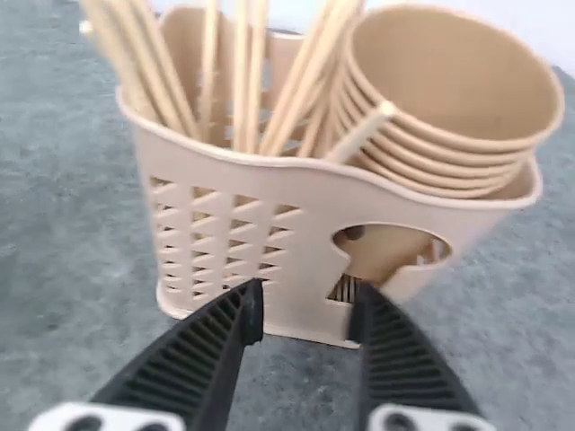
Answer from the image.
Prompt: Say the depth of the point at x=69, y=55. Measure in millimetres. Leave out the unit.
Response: 359

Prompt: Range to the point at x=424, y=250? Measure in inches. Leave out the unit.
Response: 6.9

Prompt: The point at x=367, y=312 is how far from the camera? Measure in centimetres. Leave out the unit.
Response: 11.4

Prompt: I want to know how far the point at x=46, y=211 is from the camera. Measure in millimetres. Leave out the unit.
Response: 272

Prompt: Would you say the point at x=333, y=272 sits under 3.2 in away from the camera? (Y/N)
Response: N

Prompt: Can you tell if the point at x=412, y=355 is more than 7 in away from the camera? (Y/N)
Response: N

